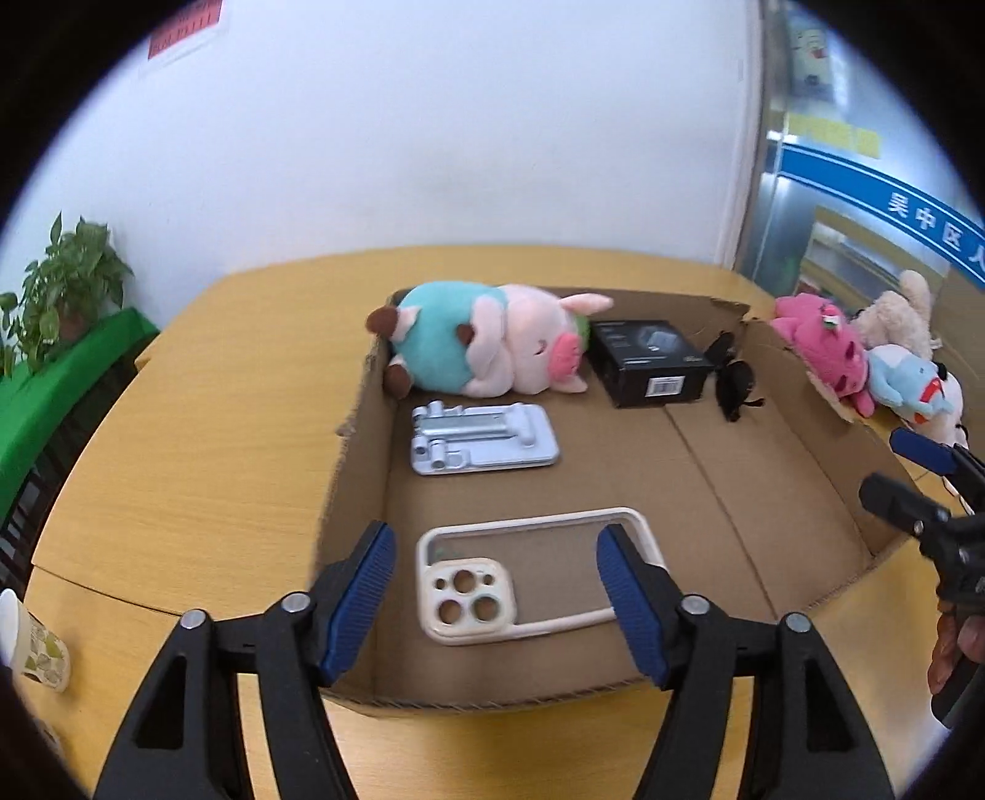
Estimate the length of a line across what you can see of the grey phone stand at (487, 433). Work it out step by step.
Physical span: about 10.7 cm
Edges: (410, 440), (552, 428)
Apparent span = sqrt((552 - 410)^2 + (440 - 428)^2) = 143 px
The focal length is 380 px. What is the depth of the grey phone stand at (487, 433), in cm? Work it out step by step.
Depth = focal length * physical span / apparent span = 380 * 10.7 / 143 = 28.4 cm
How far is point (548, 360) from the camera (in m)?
0.305
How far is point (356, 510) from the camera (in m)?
0.184
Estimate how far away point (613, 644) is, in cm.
17.5
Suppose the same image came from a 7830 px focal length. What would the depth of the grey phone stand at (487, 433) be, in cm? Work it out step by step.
Depth = focal length * physical span / apparent span = 7830 * 10.7 / 143 = 585.9 cm
